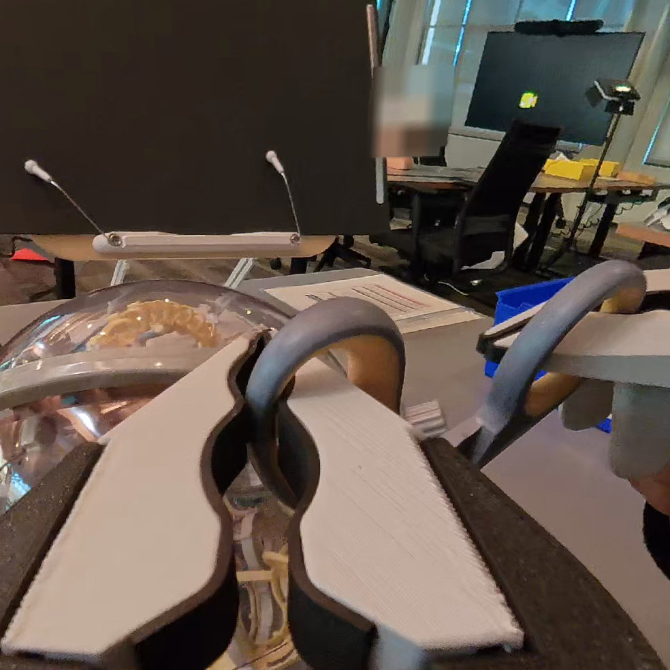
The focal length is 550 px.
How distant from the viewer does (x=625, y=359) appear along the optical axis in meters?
0.169

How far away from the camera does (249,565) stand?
0.175m

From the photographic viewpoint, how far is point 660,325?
0.176 meters

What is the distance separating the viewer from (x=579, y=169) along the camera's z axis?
444.8cm

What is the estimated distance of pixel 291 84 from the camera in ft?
1.990

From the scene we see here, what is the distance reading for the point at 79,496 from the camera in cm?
7.7

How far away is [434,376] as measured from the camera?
677 mm

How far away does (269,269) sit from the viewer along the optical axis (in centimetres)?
359.4

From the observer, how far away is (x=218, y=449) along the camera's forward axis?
9.4cm
